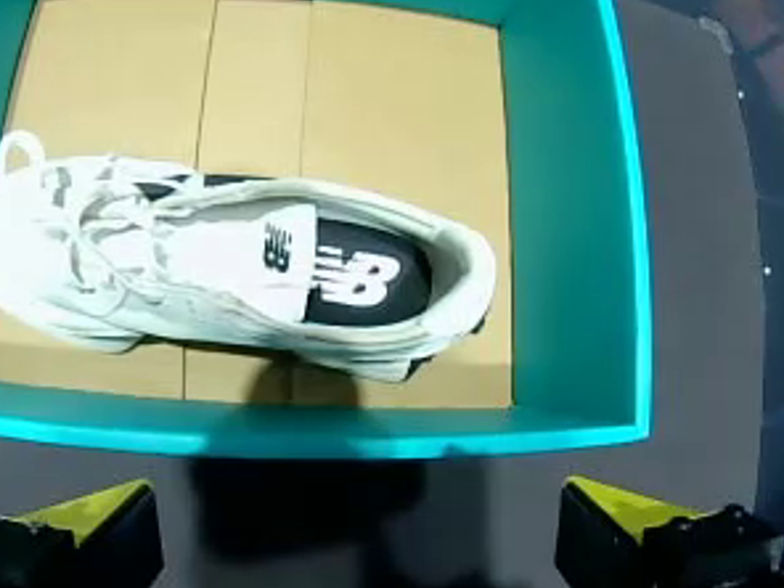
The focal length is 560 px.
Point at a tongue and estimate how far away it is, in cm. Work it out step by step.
Pixel: (255, 260)
Opposite edges: (165, 263), (311, 263)
Size in the image = 311 − 165 = 146 px
True size ≈ 6.6 cm
Distance = focal length × true size / size in the image = 560 × 6.6 / 146 = 25.3 cm
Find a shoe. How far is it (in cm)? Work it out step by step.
Pixel: (101, 250)
Opposite edges: (212, 342), (238, 179)
Size in the image = √((238 − 212)² + (342 − 179)²) = 165 px
True size ≈ 7.4 cm
Distance = focal length × true size / size in the image = 560 × 7.4 / 165 = 25.1 cm
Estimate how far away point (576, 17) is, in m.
0.282
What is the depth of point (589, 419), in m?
0.260
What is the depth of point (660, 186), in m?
0.411
